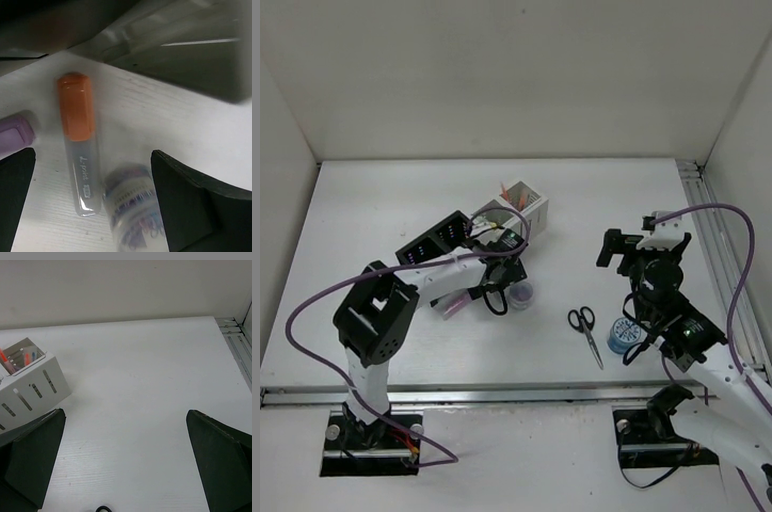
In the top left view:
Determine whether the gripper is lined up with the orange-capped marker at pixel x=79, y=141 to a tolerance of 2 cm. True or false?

True.

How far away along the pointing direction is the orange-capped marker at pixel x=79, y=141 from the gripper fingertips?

~0.3 in.

